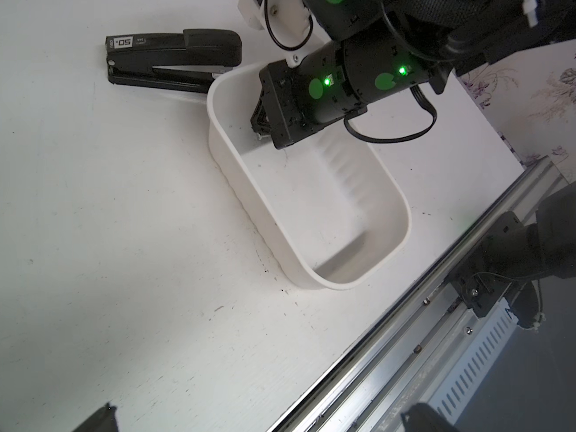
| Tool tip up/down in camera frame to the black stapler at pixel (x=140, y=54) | up |
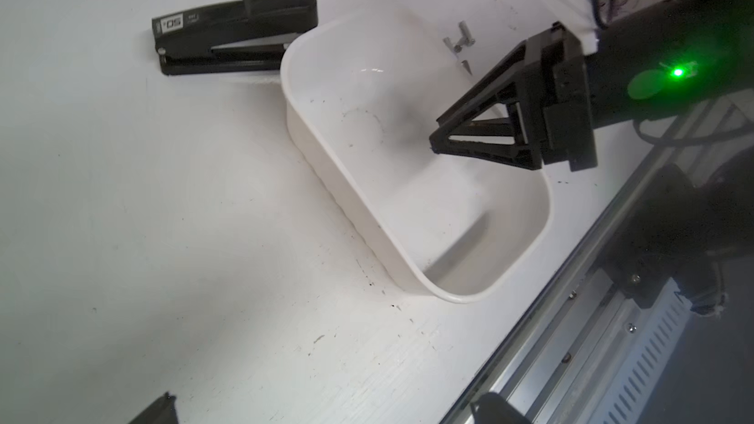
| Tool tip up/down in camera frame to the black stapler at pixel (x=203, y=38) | up |
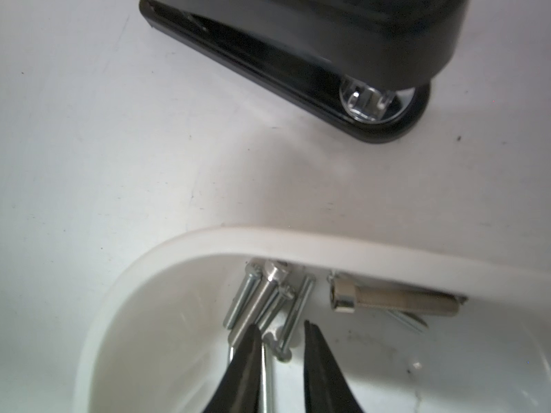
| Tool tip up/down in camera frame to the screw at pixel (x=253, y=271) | up |
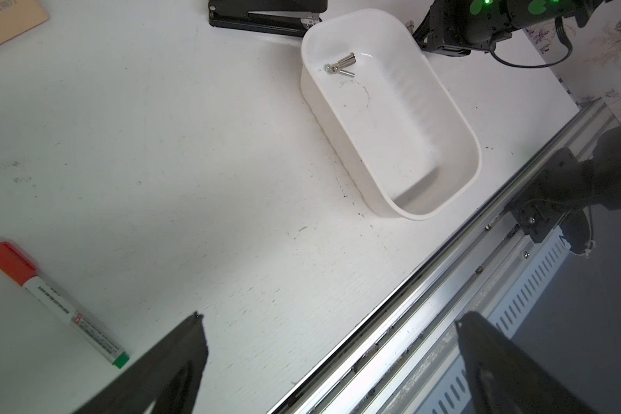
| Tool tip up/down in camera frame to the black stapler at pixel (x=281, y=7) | up |
